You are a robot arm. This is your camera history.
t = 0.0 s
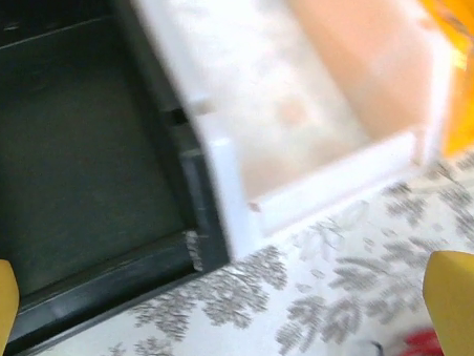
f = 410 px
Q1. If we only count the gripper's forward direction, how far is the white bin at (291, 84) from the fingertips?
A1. approx. 17.0 centimeters

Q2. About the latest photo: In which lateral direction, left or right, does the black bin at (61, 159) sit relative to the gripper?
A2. left

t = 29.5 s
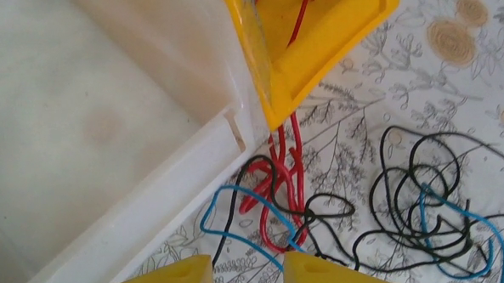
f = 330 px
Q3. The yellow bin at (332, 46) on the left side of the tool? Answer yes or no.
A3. no

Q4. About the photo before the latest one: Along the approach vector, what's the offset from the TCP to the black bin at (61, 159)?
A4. approx. 12.3 centimeters

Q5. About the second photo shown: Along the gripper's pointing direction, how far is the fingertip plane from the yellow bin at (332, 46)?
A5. approx. 10.8 centimeters

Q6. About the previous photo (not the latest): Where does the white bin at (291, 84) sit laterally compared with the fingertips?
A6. 4.7 centimeters to the right

